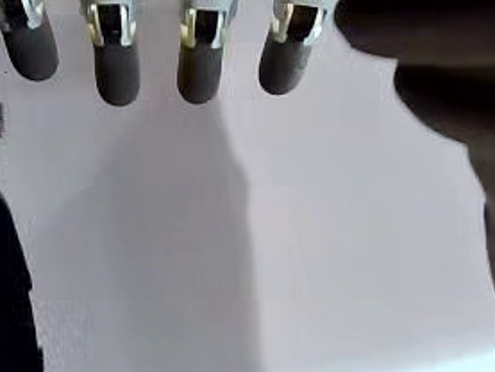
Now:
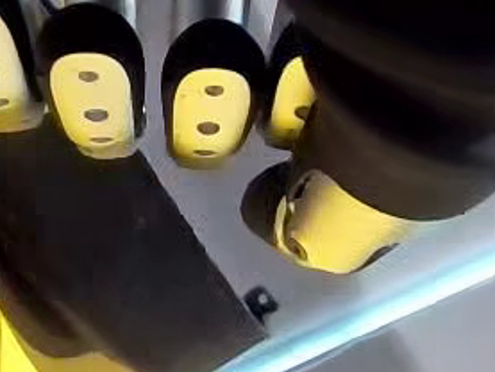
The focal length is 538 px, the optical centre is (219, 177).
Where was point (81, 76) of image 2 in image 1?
moved
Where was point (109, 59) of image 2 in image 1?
moved
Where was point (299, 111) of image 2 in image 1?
moved
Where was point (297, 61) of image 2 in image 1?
moved
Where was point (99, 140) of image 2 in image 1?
moved
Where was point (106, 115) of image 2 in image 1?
moved
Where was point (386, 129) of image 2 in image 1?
on the gripper
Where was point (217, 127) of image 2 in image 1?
moved
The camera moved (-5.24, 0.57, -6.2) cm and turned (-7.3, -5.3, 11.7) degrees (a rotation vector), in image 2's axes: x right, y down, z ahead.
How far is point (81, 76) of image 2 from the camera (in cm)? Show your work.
In image 1: it moved, so can't triangulate
Depth ~ 9.4 cm
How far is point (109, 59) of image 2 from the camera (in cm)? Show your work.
In image 1: it moved, so can't triangulate
Depth ~ 9.3 cm
